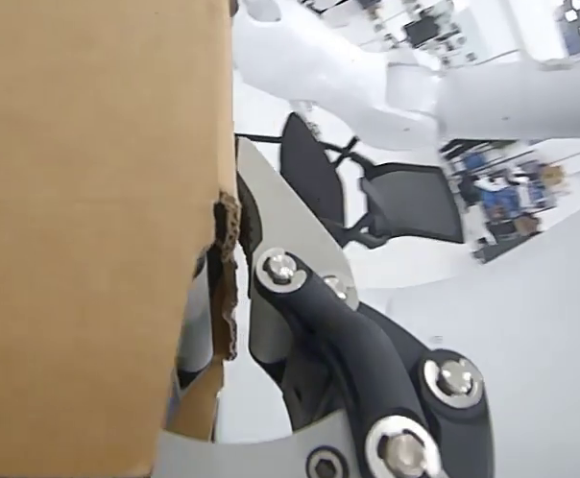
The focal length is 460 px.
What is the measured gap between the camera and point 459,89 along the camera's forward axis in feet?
1.613

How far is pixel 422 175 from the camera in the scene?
6.014 ft

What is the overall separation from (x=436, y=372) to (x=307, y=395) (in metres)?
0.023

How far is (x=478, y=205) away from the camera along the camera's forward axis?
18.611 ft

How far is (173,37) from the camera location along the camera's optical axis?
88 mm

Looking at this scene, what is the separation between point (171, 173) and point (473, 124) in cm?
49.3

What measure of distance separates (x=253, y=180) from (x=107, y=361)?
0.201ft

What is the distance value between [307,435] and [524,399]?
355 millimetres

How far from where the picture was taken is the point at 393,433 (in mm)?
70

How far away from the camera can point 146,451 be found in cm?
5.8

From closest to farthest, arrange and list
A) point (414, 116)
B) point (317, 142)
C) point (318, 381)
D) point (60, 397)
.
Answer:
point (60, 397), point (318, 381), point (414, 116), point (317, 142)

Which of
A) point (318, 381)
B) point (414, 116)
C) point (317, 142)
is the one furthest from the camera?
point (317, 142)

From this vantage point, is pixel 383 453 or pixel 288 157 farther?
pixel 288 157

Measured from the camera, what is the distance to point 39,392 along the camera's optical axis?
58 mm

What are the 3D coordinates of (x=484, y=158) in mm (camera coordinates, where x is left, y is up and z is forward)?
(-2345, 975, 5776)

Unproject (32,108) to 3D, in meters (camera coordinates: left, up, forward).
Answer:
(0.046, 0.023, 0.074)

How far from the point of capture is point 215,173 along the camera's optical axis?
76mm

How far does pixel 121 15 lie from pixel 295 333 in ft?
0.241

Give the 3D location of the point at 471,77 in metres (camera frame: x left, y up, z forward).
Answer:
(-0.196, 0.172, 0.493)

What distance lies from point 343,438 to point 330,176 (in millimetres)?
1684

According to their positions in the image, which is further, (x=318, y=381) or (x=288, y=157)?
(x=288, y=157)

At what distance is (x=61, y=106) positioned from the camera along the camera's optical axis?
0.076 m

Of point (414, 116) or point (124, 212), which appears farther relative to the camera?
point (414, 116)
